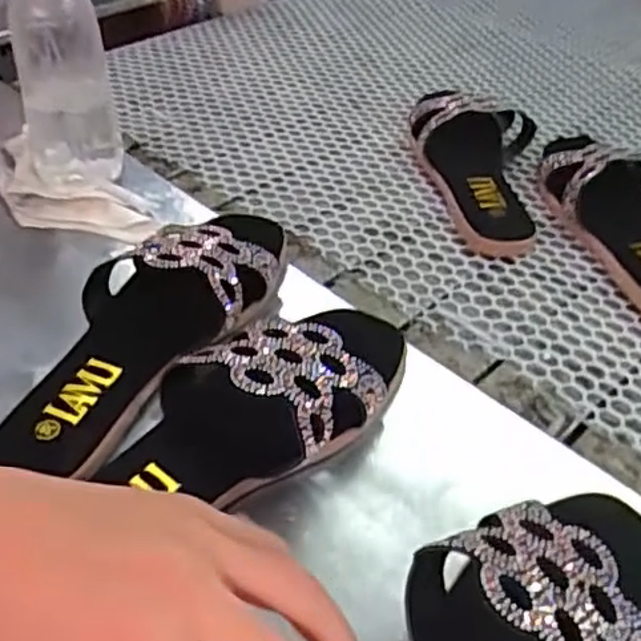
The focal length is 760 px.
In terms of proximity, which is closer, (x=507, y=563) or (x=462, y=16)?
(x=507, y=563)

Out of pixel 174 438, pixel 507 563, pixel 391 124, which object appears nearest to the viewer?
pixel 507 563

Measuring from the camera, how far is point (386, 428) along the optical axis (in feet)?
1.409

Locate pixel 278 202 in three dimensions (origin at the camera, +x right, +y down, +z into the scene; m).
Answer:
(-0.035, -0.098, 0.634)

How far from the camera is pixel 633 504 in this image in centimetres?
37.5

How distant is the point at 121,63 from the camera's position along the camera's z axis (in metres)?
0.863

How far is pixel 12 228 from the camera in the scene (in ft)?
1.796

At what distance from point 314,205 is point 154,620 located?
1.403 feet

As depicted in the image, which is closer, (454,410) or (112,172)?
(454,410)

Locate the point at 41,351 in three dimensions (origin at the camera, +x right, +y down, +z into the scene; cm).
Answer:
(-16.8, 1.9, 46.0)

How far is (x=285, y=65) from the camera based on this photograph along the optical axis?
85.6 centimetres

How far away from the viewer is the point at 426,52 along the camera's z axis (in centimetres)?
86.6

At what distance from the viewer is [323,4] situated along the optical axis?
1.015 m

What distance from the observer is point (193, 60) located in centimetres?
87.4

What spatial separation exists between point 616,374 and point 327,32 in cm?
62.0

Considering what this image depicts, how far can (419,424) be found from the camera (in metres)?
0.429

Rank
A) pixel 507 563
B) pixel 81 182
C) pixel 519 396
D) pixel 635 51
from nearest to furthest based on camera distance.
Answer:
1. pixel 507 563
2. pixel 519 396
3. pixel 81 182
4. pixel 635 51

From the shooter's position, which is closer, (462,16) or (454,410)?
(454,410)

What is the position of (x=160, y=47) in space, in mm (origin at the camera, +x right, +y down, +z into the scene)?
(-189, -322, 890)

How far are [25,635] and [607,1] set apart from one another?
39.64 inches

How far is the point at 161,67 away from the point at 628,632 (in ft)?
2.467

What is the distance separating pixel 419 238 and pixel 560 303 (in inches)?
4.65

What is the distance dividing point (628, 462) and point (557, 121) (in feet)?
1.322
